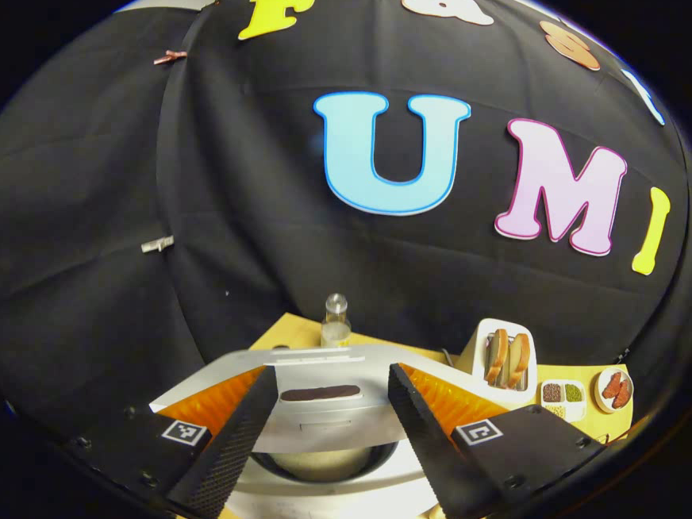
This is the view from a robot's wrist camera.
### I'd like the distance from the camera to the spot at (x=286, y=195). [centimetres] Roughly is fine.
55 centimetres.

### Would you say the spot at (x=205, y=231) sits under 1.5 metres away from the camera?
Yes.

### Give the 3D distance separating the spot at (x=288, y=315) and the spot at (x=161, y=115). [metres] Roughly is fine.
0.77 metres.

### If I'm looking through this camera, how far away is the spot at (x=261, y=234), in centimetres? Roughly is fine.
60 centimetres.

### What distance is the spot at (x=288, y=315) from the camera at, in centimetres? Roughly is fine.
67 centimetres.

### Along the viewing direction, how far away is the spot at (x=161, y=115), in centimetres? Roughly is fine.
46 centimetres.

